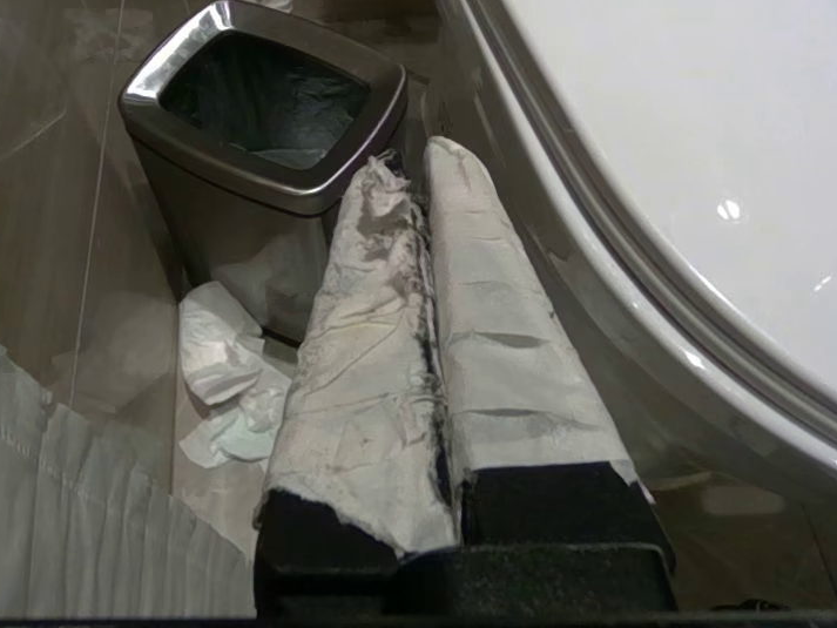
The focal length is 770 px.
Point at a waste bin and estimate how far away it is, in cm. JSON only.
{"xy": [260, 103], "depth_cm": 75.8}
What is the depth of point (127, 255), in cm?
69.1
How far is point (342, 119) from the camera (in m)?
0.723
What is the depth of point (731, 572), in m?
0.690
